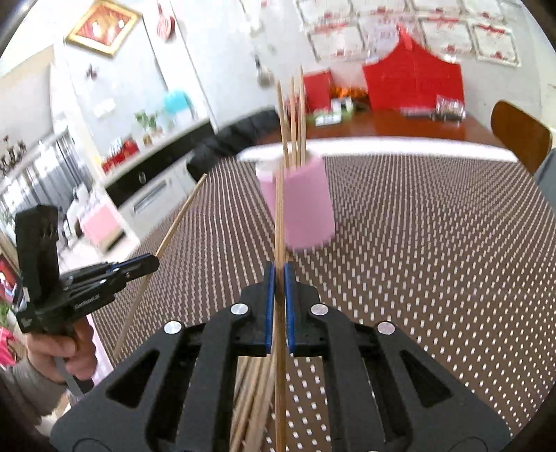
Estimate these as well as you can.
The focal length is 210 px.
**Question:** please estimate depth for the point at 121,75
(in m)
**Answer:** 0.960 m

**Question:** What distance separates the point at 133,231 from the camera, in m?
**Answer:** 0.978 m

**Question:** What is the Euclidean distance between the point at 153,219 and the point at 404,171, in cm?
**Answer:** 121.1 cm

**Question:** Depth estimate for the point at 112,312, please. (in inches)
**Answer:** 10.6 in

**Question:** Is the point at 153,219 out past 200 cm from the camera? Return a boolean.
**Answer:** false

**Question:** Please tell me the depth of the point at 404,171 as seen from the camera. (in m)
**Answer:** 0.339 m

